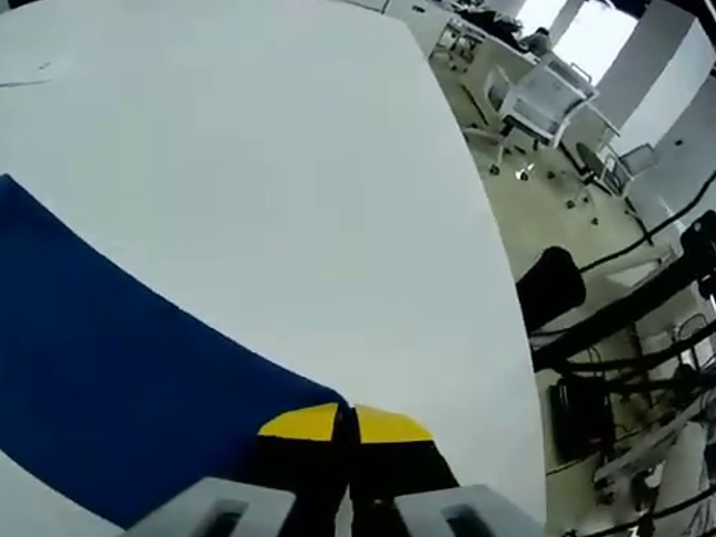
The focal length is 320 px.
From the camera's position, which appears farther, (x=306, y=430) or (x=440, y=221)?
(x=440, y=221)

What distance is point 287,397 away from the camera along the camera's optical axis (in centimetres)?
11.3

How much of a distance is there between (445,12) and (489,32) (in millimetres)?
364

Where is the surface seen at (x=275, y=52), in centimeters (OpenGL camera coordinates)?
(-8.6, 23.4, -28.3)

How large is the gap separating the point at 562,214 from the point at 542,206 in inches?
10.12

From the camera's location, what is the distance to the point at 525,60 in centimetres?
164.9

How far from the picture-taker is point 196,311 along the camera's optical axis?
0.397ft

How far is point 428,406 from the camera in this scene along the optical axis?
13.3 centimetres

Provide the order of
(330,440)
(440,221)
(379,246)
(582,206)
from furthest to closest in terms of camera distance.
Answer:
1. (582,206)
2. (440,221)
3. (379,246)
4. (330,440)

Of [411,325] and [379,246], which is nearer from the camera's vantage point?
[411,325]

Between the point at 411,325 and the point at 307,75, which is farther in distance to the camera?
the point at 307,75

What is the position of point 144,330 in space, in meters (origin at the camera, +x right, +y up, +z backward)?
(-0.084, -0.026, -0.106)

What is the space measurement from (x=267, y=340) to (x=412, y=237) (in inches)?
4.12

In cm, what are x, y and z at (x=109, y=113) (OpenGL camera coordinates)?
(-18.0, 11.2, -16.2)

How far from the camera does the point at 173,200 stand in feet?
0.477

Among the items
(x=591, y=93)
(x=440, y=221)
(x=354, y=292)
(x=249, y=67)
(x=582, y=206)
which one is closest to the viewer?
(x=354, y=292)

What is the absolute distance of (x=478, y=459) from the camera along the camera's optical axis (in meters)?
0.124

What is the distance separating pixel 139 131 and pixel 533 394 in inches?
11.53

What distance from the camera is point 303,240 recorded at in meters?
0.160

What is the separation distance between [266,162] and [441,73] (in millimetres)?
3466

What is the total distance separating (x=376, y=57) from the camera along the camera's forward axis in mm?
363

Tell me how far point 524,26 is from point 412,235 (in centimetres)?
594.7

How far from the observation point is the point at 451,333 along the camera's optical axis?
159mm
